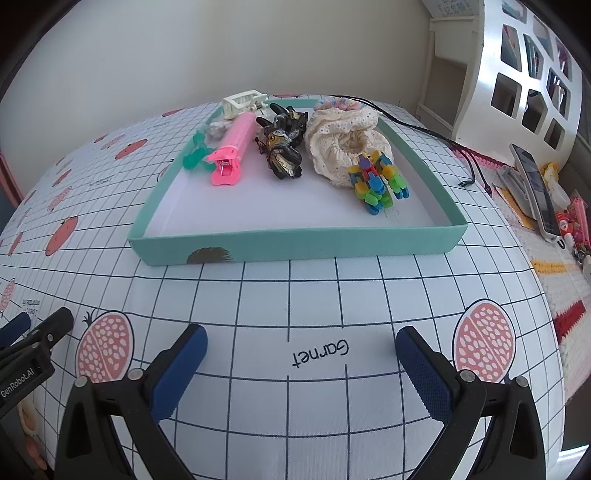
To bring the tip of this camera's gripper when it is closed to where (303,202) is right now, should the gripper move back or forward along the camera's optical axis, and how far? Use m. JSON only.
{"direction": "forward", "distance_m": 0.047}

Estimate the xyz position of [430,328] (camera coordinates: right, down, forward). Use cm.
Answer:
(7.8, 4.0, 11.7)

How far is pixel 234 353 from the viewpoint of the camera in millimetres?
110

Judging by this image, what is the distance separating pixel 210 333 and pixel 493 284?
0.681ft

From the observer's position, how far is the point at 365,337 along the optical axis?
115 millimetres

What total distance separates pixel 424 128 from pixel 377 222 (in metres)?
0.33

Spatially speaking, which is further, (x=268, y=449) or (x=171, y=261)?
(x=171, y=261)

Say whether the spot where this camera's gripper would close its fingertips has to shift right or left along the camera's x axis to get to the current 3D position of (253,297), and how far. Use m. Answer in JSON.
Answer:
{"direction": "left", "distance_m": 0.029}

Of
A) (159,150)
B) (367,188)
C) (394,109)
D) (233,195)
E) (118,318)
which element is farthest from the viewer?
(394,109)

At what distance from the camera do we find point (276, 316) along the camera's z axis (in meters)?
0.12

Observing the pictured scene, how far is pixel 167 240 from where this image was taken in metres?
0.12

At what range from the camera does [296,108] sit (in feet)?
1.00

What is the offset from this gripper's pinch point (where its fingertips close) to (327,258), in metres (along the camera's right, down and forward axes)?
(0.016, -0.038, 0.018)

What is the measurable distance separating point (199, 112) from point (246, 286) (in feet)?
1.50

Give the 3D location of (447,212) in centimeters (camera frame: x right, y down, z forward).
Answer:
(11.5, -3.8, 14.7)

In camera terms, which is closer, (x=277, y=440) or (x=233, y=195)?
(x=277, y=440)

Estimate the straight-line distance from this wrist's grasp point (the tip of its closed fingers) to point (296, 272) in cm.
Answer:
3.1

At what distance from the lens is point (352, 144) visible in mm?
202

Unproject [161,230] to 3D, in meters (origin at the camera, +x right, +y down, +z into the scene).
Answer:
(-0.112, -0.024, 0.158)

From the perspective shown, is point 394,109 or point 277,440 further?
point 394,109

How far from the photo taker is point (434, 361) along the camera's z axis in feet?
0.23

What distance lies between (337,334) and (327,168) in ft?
0.47

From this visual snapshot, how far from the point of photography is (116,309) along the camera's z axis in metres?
0.12

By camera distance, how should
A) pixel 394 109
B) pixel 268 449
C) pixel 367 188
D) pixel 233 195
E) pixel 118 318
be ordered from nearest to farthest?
pixel 268 449, pixel 118 318, pixel 367 188, pixel 233 195, pixel 394 109

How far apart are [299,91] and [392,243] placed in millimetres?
551

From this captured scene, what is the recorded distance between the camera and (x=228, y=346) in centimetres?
11.2

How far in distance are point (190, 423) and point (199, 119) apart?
46.4 cm
